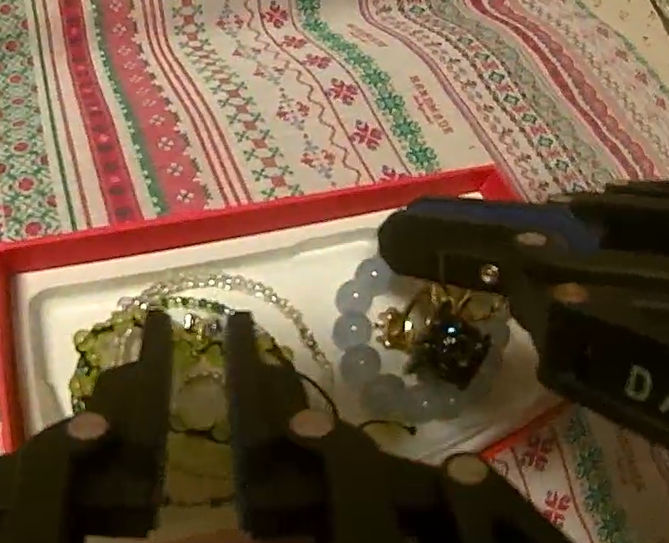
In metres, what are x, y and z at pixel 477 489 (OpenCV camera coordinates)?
(0.024, 0.034, 0.074)

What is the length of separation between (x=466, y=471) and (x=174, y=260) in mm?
102

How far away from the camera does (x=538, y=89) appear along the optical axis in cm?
31.8

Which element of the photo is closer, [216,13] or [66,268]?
[66,268]

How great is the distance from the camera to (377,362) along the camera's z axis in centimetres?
15.2

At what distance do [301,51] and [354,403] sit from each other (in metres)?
0.212

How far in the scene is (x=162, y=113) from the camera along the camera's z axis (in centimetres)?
22.1

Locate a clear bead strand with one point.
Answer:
(279,303)

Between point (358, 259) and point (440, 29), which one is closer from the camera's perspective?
point (358, 259)

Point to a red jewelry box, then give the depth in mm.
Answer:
(135, 231), 131 mm

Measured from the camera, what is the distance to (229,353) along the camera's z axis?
0.104 metres

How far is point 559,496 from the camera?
0.624ft

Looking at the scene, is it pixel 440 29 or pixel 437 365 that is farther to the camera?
pixel 440 29

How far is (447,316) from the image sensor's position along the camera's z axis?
157 mm

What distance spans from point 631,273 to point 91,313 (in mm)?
135

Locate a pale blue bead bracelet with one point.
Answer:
(355, 335)

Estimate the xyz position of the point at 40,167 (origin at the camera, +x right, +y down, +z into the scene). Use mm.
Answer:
(-122, -42, 186)

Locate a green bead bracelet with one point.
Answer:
[93, 360]

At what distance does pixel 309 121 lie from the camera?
0.245 metres

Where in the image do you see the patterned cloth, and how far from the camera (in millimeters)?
(218,77), 244 millimeters

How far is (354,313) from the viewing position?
0.158 meters
